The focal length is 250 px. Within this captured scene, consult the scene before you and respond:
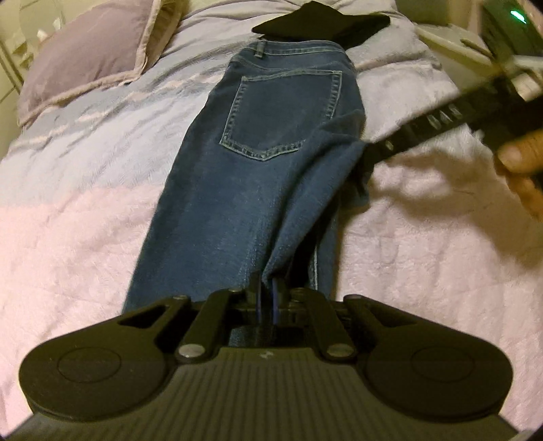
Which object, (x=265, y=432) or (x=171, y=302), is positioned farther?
(x=171, y=302)

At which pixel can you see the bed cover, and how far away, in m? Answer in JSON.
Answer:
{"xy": [85, 210], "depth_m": 0.292}

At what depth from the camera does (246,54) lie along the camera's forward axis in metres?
0.372

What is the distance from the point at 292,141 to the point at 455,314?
9.69 inches

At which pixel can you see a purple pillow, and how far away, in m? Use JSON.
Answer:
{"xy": [85, 57], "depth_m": 0.453}

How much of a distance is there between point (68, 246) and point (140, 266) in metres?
0.149

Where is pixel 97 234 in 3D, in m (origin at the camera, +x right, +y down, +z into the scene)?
(-0.223, 0.015, 0.271)

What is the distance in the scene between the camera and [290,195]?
8.63 inches

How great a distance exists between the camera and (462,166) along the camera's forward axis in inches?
9.92

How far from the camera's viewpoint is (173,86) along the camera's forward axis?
0.414 meters

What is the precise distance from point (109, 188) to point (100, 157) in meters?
0.086

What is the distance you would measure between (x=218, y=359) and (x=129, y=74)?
27.27 inches

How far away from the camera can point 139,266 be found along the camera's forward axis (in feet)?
0.758

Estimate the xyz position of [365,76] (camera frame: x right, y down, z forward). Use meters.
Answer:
(0.163, -0.252, 0.363)

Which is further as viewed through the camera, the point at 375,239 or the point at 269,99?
the point at 269,99

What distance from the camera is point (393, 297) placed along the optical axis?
0.193m

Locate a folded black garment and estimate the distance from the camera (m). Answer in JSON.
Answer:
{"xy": [322, 22], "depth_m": 0.448}

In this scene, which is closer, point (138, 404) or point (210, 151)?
point (138, 404)

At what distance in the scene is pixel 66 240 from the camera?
0.887ft

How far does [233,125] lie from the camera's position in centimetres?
30.4
